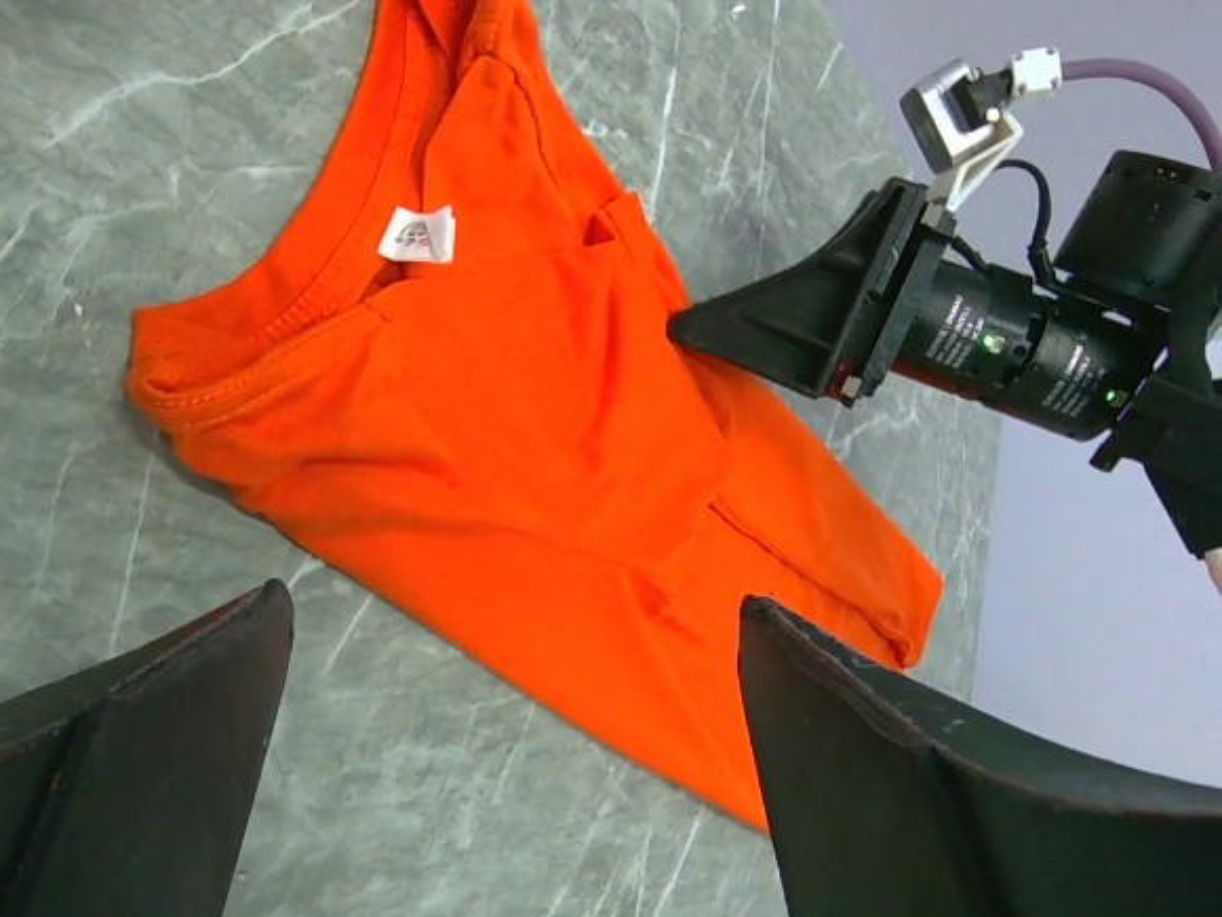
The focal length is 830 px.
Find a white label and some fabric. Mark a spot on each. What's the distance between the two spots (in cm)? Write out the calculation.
White label: pixel (414, 237), depth ~ 29.8 cm
Fabric: pixel (485, 433), depth ~ 32.7 cm
Difference in the image plane ~ 7.3 cm
Depth difference = 32.7 - 29.8 = 2.9 cm
Straight-line distance = sqrt(difference in the image plane**2 + depth difference**2) = sqrt(7.3**2 + 2.9**2) = 7.9 cm
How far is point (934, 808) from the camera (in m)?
0.07
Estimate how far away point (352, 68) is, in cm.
29.4
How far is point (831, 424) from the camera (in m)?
0.58
